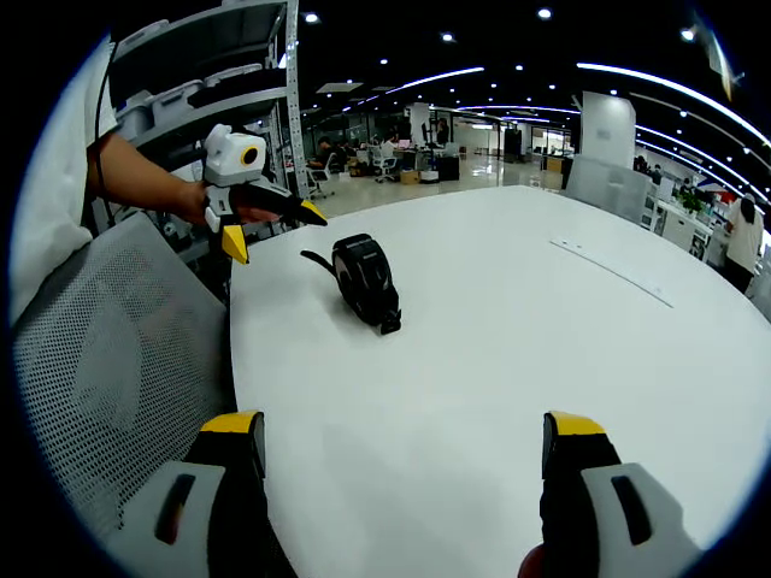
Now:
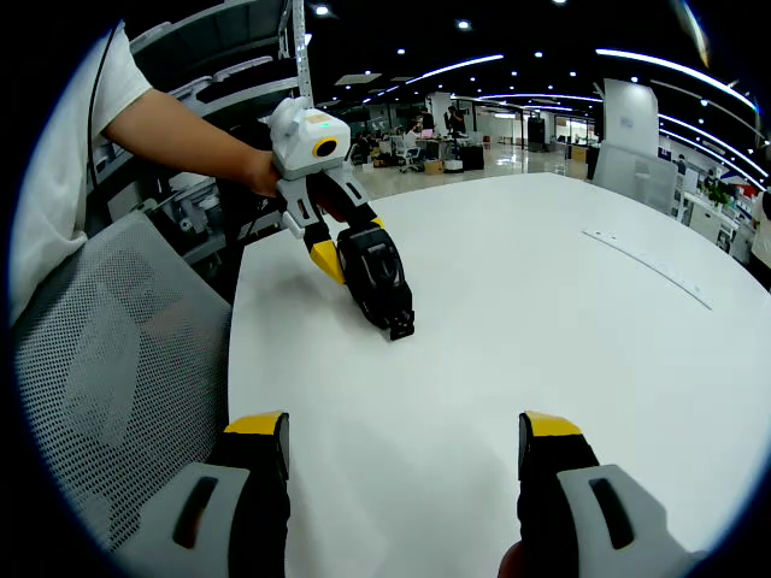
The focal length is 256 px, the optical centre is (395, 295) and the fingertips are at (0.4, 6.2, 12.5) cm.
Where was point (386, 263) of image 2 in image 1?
[378, 269]
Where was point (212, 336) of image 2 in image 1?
[211, 335]
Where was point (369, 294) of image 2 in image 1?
[362, 295]
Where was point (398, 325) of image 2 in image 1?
[388, 322]
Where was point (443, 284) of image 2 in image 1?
[425, 289]
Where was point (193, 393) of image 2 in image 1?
[195, 388]
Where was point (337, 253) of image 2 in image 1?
[333, 259]
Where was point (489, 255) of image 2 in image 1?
[464, 264]
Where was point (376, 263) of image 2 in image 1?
[370, 269]
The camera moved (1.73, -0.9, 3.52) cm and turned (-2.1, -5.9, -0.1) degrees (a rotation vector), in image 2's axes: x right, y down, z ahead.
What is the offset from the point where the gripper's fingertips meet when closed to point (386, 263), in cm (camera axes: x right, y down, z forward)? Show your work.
Match in image 1: (378, 269)
Lens distortion: small
With the camera's turn undone = (378, 269) rotated by (2.1, 5.9, 0.1) degrees = (404, 260)
Disparity in x = 404 − 386 = 18 px
Pixels from centre = 404 − 395 = 9 px
Depth = (focal length × move right − pixels from centre × move ahead) ÷ disparity = (256 × 1.73 − 9 × 3.52) ÷ 18 = (442.88 − 31.68) ÷ 18 = 411.2 ÷ 18 = 22.8 cm
Right of the camera = (x − centre x) × depth ÷ focal length = (386 − 395) × 22.8 ÷ 256 = -0.8 cm
Down from the camera = (y − centre y) × depth ÷ focal length = (263 − 295) × 22.8 ÷ 256 = -2.9 cm
From the fingertips = (right, down, depth) − fingertips = (-0.8, -2.9, 22.8) − (0.4, 6.2, 12.5) = (-1.2, -9.1, 10.3) cm
Would closing now pinch that exact spot? no
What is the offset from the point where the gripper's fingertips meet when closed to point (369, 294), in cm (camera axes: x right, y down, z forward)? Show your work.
Match in image 1: (362, 295)
Lens distortion: small
With the camera's turn undone = (362, 295) rotated by (2.1, 5.9, 0.1) degrees = (389, 286)
Disparity in x = 389 − 369 = 20 px
Pixels from centre = 389 − 395 = -6 px
Depth = (focal length × move right − pixels from centre × move ahead) ÷ disparity = (256 × 1.73 − (-6) × 3.52) ÷ 20 = (442.88 − (-21.12)) ÷ 20 = 464 ÷ 20 = 23.2 cm
Right of the camera = (x − centre x) × depth ÷ focal length = (369 − 395) × 23.2 ÷ 256 = -2.4 cm
Down from the camera = (y − centre y) × depth ÷ focal length = (294 − 295) × 23.2 ÷ 256 = -0.1 cm
From the fingertips = (right, down, depth) − fingertips = (-2.4, -0.1, 23.2) − (0.4, 6.2, 12.5) = (-2.8, -6.3, 10.7) cm
Would closing now pinch that exact spot? no
